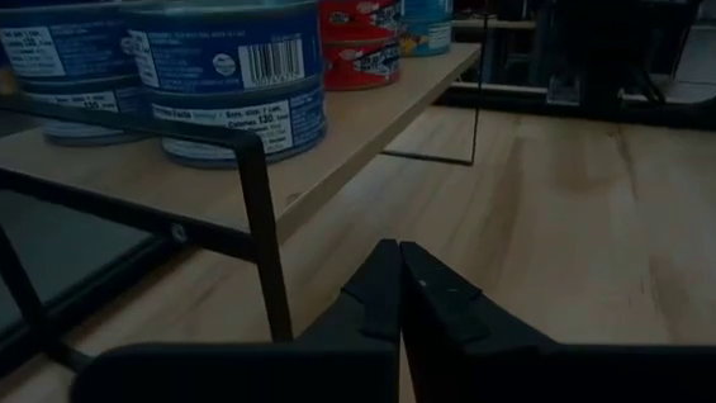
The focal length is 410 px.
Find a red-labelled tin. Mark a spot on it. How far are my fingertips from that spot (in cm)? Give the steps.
Where the fingertips would meet: at (405, 263), depth ~ 11.0 cm
Red-labelled tin: at (360, 61), depth ~ 28.0 cm
Forward = object depth - fingertip depth = 28.0 - 11.0 = 17.0 cm
Right of the fingertips ~ -1.5 cm
Down from the fingertips ~ -10.8 cm
Distance = sqrt(forward**2 + right**2 + down**2) = sqrt(17.0**2 + (-1.5)**2 + (-10.8)**2) = 20.2 cm
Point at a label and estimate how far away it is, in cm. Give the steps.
Location: (217, 55)
Edges: (136, 57), (318, 50)
Apparent size = sqrt((318 - 136)**2 + (57 - 50)**2) = 182 px
Actual size ~ 7.5 cm
Distance from the camera = focal length * actual size / apparent size = 410 * 7.5 / 182 = 16.9 cm
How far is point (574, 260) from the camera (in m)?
0.342
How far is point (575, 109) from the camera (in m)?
0.657
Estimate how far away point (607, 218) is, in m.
0.398
